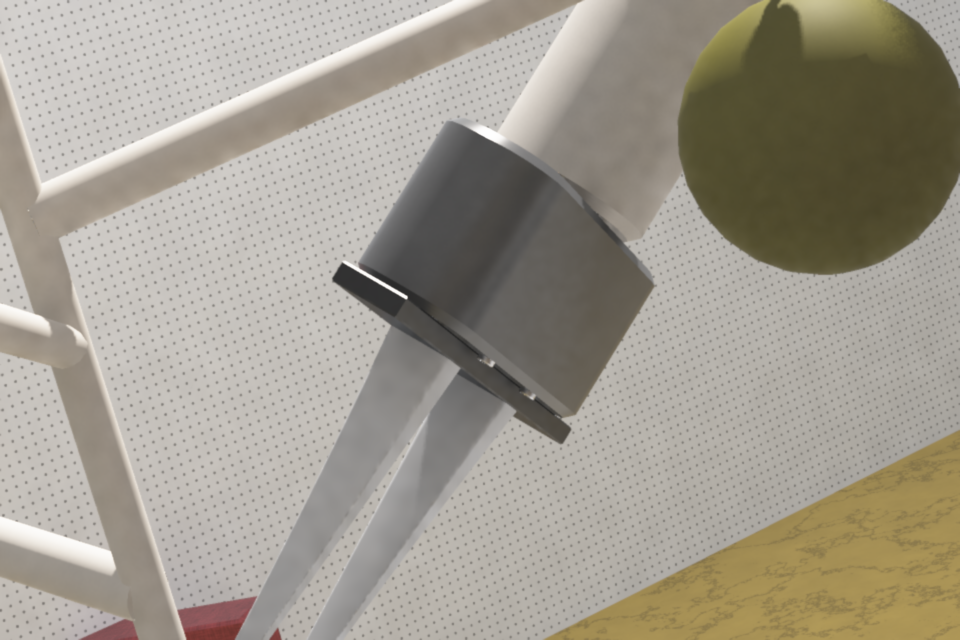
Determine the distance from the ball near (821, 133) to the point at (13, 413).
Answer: approx. 2.44 metres
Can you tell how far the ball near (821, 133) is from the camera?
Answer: approx. 0.53 metres
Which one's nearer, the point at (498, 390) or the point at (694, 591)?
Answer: the point at (498, 390)
